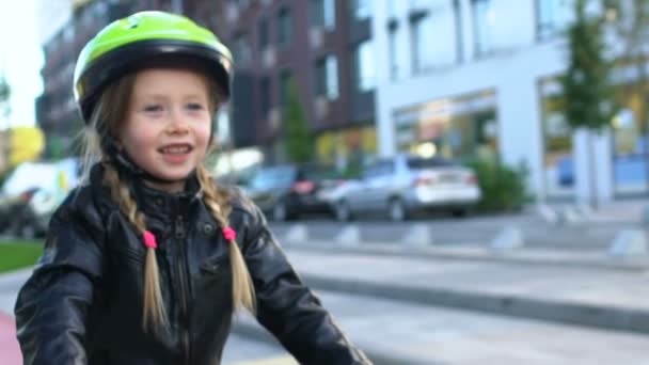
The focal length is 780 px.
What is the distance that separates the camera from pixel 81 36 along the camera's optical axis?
6694 centimetres

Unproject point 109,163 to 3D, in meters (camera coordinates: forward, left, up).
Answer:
(1.78, 0.49, 0.04)

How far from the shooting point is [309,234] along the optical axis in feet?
55.9

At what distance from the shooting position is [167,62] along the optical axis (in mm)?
1716

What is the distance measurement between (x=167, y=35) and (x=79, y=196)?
398 millimetres

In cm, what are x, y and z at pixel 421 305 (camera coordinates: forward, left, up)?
(721, -90, -114)

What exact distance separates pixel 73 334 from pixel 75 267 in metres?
0.15

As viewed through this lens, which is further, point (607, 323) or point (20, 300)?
point (607, 323)

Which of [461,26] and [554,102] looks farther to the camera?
[461,26]

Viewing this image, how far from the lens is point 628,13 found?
17.2 metres

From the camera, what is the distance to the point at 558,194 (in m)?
23.1

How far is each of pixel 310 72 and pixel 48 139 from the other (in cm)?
5200

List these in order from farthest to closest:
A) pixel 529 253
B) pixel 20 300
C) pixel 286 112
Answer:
pixel 286 112 → pixel 529 253 → pixel 20 300

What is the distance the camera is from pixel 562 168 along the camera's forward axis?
23188 mm

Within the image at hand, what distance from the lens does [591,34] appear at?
16.2 m

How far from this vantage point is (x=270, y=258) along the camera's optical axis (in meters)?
1.84

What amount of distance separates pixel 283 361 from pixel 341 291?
379 centimetres

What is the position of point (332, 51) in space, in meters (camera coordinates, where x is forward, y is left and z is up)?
(33.50, -0.34, 5.63)

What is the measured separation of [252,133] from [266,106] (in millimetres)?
1953

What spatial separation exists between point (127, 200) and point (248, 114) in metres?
39.2

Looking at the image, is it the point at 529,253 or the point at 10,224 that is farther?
the point at 10,224

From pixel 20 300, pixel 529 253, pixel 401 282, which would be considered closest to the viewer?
pixel 20 300

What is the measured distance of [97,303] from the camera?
1654mm
